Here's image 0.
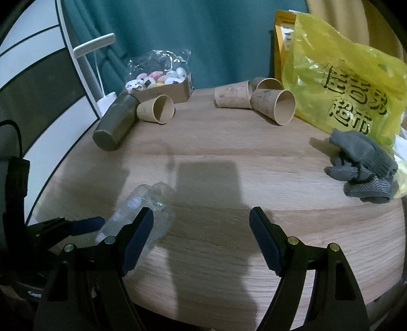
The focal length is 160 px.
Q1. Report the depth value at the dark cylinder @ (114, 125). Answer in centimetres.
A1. Roughly 29.3cm

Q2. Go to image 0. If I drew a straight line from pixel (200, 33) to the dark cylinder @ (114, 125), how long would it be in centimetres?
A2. Roughly 38.8cm

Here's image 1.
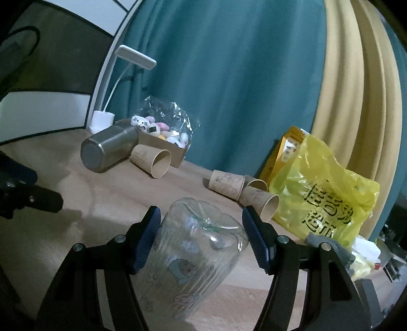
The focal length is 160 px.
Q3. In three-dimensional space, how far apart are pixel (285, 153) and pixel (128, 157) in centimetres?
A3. Roughly 45.8cm

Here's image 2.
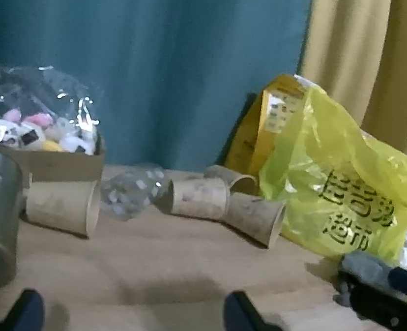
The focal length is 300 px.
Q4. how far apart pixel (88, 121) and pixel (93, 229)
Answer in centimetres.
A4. Roughly 20.5cm

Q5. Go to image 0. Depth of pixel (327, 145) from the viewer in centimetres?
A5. Roughly 22.7cm

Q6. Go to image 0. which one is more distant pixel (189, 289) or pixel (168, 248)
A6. Pixel (168, 248)

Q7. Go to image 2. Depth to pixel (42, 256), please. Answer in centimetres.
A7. Roughly 29.8cm

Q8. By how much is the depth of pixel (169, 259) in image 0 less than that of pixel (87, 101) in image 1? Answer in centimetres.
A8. 26.5cm

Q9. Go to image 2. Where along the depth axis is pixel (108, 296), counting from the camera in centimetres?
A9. Roughly 28.1cm

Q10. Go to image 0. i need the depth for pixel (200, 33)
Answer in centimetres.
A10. Roughly 36.2cm

